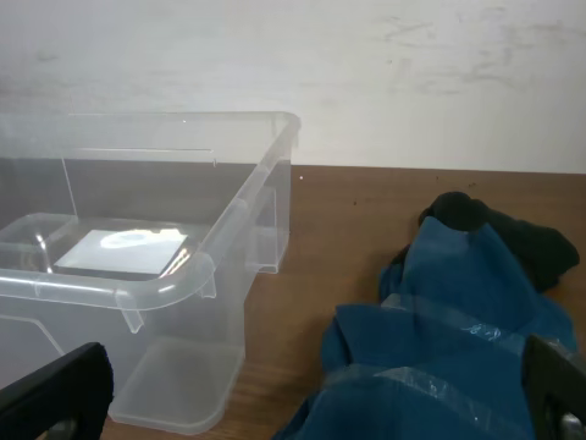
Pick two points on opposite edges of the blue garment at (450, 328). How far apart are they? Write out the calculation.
Real size ≈ 14.8 cm
Edges: (328, 328), (571, 329)
Size in the image = √((571 − 328)² + (329 − 328)²) = 243 px
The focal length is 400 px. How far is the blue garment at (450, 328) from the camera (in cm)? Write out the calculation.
Depth = focal length × real size ÷ size in the image = 400 × 14.8 ÷ 243 = 24.4 cm
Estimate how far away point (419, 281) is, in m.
0.27
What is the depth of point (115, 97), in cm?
63.9
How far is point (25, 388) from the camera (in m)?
0.07
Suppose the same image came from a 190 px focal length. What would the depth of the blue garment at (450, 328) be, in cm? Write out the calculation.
Depth = focal length × real size ÷ size in the image = 190 × 14.8 ÷ 243 = 11.6 cm
